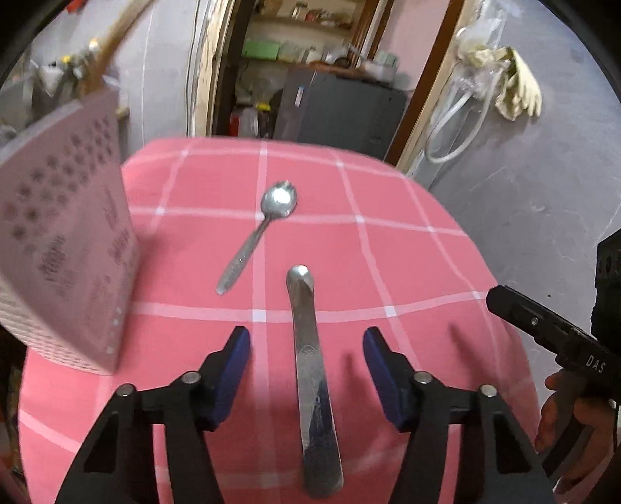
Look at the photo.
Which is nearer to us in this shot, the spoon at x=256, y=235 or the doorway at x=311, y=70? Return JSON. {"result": "spoon"}
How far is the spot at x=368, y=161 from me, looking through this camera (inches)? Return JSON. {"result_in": 13}
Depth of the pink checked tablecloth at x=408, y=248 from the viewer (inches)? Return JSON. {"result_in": 9}
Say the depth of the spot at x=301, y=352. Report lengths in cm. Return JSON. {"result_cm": 14}
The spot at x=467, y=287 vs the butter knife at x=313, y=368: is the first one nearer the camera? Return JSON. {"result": false}
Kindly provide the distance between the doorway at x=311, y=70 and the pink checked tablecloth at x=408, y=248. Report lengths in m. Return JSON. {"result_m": 0.98}
